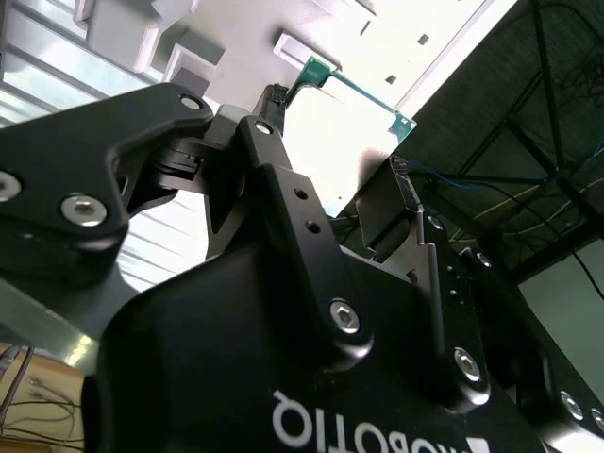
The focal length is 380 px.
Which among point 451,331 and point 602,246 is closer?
point 451,331

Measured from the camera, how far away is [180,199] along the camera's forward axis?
0.429 metres

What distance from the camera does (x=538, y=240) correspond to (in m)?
1.578

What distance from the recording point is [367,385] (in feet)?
0.231

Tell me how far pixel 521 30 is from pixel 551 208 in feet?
2.465

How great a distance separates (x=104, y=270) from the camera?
0.065m

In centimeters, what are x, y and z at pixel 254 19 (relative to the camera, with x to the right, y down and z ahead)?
(-3.7, -16.5, 29.8)

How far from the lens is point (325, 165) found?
153 millimetres

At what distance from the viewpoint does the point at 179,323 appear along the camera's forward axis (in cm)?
6.2

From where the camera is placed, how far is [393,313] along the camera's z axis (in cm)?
8.9

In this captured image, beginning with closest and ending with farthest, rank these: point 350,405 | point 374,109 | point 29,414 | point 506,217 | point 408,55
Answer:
1. point 350,405
2. point 374,109
3. point 408,55
4. point 29,414
5. point 506,217

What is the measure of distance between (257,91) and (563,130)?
1330mm

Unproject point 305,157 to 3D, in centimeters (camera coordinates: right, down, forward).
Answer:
(0.2, -2.7, 14.9)

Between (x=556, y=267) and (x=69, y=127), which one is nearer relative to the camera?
(x=69, y=127)

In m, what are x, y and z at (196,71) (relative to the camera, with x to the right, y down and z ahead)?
(-0.091, -0.136, 0.328)

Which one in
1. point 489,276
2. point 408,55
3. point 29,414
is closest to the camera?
point 489,276

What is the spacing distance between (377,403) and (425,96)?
12.98 inches

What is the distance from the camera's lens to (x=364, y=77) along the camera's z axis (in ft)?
1.098

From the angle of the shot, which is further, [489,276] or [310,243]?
[489,276]

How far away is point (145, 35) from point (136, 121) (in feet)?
0.389

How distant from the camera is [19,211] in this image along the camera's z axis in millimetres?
56

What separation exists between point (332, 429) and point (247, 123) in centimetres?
8.4

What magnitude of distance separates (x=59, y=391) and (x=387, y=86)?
114.6 cm
